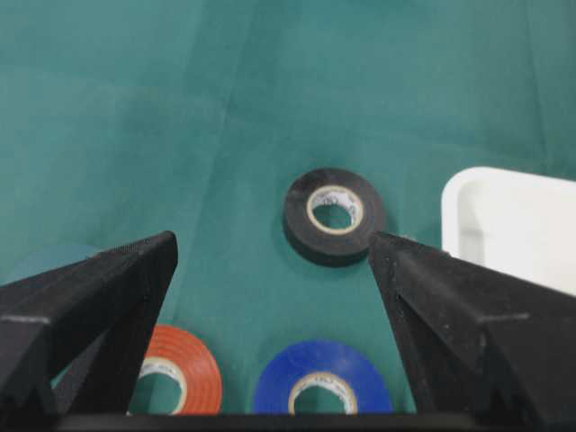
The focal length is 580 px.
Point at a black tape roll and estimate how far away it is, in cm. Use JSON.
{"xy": [328, 247], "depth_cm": 35.6}
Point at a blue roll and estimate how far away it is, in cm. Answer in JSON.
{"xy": [328, 364], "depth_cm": 32.0}
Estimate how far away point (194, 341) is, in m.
0.320
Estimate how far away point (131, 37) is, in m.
0.457
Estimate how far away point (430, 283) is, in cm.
10.7
